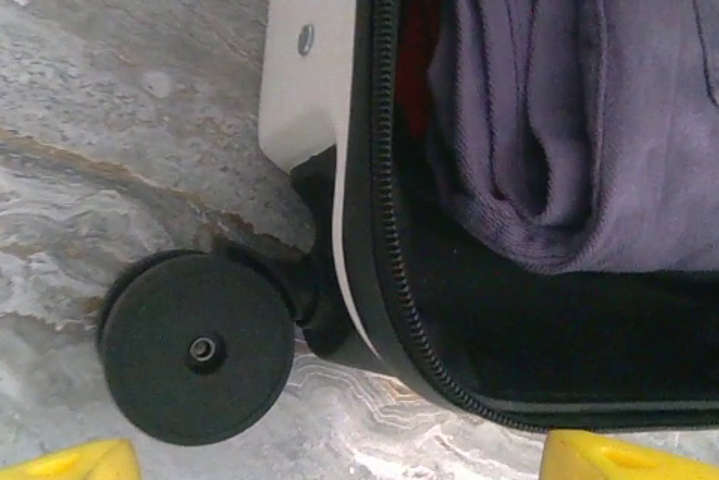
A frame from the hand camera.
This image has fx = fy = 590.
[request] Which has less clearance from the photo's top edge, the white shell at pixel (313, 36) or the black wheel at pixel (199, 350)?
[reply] The white shell.
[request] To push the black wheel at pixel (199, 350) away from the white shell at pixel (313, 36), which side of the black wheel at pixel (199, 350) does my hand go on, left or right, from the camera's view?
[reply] Right.
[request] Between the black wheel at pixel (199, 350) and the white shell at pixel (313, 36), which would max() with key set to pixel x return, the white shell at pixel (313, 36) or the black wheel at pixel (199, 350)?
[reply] The white shell.
